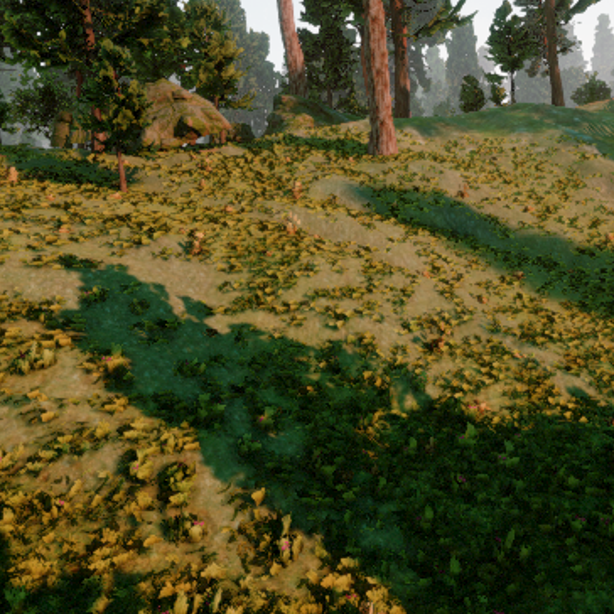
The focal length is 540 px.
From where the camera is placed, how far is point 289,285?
1642cm

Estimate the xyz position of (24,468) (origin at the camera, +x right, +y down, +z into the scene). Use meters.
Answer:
(-4.32, 2.41, 9.18)

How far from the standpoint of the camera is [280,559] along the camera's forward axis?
8597 mm

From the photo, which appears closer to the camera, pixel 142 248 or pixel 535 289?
pixel 142 248

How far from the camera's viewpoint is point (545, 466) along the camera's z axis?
460 inches

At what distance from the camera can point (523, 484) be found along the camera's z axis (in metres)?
11.0

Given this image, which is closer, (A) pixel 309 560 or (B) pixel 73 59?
(A) pixel 309 560

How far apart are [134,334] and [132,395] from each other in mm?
2636

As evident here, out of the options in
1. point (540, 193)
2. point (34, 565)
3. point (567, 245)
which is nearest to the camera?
point (34, 565)

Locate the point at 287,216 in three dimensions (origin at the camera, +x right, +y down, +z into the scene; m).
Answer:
(-0.71, -3.67, 21.27)

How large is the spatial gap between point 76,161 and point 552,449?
79.6ft

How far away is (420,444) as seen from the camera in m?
12.0

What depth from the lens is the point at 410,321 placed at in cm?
1631

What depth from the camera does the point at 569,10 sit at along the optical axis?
48.0m

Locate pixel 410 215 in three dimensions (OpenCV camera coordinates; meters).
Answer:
(4.90, -4.37, 24.55)

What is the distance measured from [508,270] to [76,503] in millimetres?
17365

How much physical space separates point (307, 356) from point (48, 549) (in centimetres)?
769

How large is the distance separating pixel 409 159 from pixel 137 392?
73.2 ft

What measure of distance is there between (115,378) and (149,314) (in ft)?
10.2

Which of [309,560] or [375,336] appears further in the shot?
[375,336]

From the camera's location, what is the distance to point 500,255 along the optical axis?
71.0 feet

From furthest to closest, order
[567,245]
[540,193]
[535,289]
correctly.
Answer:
1. [540,193]
2. [567,245]
3. [535,289]

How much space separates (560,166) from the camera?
31028mm
